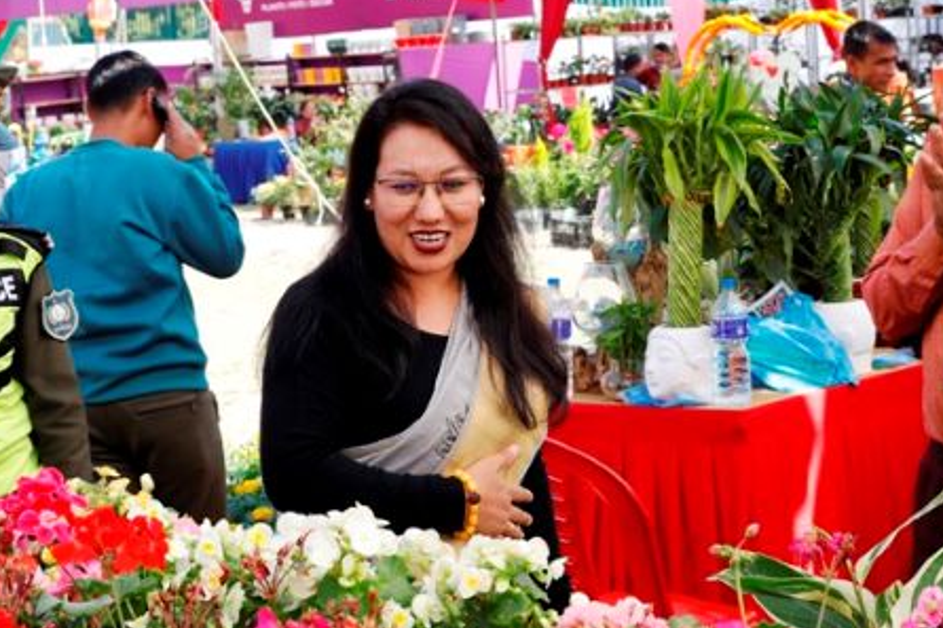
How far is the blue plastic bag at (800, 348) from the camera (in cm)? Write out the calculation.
Edges: (748, 357), (850, 358)
True size: about 25.7 cm
Size in pixels = sqrt((850 - 748)^2 + (358 - 357)^2) = 102 px
Focal length: about 1710 px
Depth = focal length * true size / size in pixels = 1710 * 25.7 / 102 = 430.9 cm
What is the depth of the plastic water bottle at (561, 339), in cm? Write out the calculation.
Edges: (550, 276), (570, 391)
True size: about 30.0 cm
Size in pixels = sqrt((570 - 550)^2 + (391 - 276)^2) = 117 px
Depth = focal length * true size / size in pixels = 1710 * 30.0 / 117 = 438.5 cm
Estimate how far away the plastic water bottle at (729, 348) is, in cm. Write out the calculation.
Edges: (728, 277), (733, 404)
True size: about 30.7 cm
Size in pixels = sqrt((733 - 728)^2 + (404 - 277)^2) = 127 px
Depth = focal length * true size / size in pixels = 1710 * 30.7 / 127 = 413.4 cm
